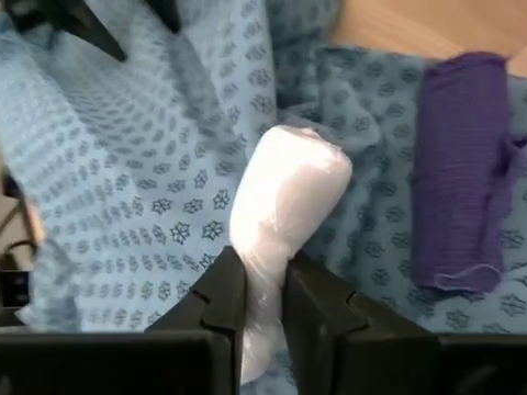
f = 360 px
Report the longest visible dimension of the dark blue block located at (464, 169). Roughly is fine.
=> Approximately 0.12m.
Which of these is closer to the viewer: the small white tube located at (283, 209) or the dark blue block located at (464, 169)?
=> The small white tube.
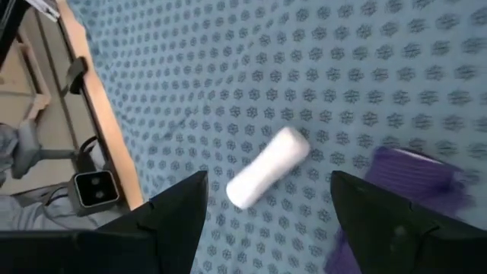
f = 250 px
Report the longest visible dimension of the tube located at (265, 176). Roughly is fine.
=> Approximately 0.08m.
